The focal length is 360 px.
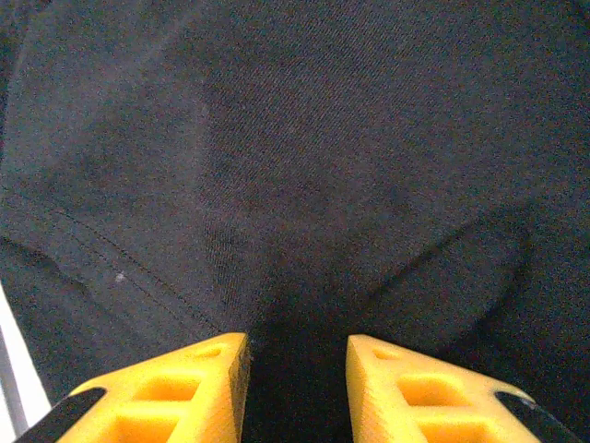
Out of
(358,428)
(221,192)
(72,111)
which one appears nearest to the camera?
(358,428)

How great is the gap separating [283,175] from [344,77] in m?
0.029

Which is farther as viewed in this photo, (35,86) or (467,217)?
(35,86)

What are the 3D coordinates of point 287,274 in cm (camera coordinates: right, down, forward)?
(-0.2, 1.4, 9.6)

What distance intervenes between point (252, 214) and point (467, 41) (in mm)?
67

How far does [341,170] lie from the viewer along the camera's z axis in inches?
3.62

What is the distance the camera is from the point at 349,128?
0.091 m

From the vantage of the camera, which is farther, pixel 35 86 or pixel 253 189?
pixel 35 86

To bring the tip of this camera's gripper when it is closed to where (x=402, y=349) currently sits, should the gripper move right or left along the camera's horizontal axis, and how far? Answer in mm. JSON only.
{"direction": "right", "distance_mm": 23}

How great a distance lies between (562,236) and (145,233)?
117mm

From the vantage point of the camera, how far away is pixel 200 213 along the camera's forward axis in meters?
0.105

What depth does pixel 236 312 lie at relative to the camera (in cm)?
10.0

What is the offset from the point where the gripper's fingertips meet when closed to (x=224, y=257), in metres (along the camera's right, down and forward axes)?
(-0.020, -0.024, 0.006)

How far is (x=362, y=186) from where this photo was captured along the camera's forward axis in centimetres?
9.1

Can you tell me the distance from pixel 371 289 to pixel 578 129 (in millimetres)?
60

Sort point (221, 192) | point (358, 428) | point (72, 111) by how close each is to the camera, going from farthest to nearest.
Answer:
point (72, 111) → point (221, 192) → point (358, 428)

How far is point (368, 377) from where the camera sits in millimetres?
71

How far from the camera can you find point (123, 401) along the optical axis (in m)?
0.060

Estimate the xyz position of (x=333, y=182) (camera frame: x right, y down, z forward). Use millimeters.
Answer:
(10, -10, 93)

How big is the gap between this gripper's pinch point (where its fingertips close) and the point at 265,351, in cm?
1.0

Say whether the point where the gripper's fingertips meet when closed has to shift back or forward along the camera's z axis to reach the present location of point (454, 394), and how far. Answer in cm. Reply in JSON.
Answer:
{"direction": "back", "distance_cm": 2.7}

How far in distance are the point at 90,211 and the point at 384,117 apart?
109mm

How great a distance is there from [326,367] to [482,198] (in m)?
0.058

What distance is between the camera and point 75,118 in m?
0.136

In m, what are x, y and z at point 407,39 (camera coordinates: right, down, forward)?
(0.027, -0.043, 0.086)

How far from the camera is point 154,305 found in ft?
0.378

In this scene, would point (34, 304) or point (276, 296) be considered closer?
point (276, 296)
